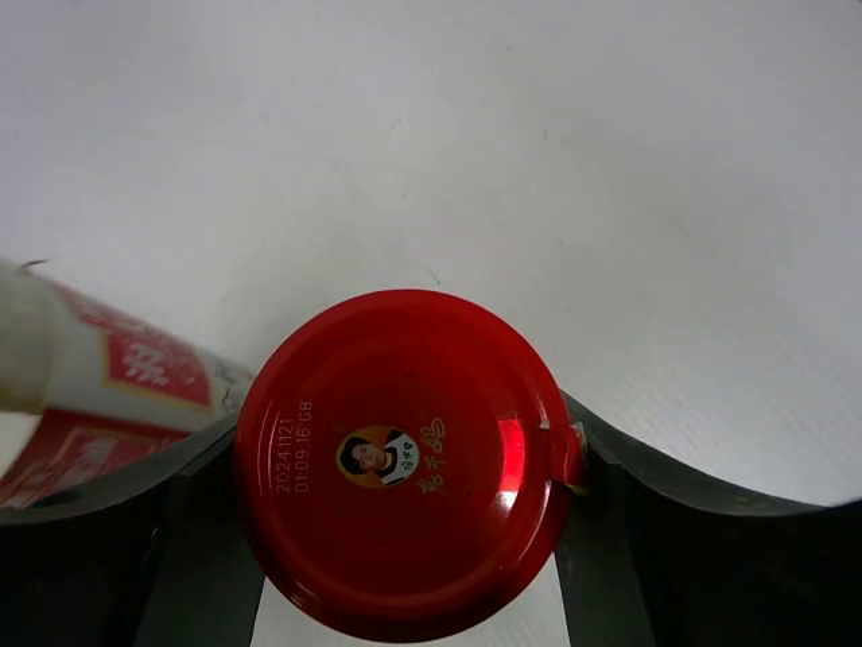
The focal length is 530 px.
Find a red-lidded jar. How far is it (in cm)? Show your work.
Position in the image: (411, 448)
Endpoints: (322, 313), (486, 618)
Apparent size = √((486 − 322)² + (618 − 313)²) = 346 px
Physical size ≈ 6.4 cm
Depth = focal length × physical size / apparent size = 530 × 6.4 / 346 = 9.8 cm
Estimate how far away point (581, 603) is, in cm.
10.5
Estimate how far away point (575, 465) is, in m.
0.098
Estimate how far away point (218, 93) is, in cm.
32.7
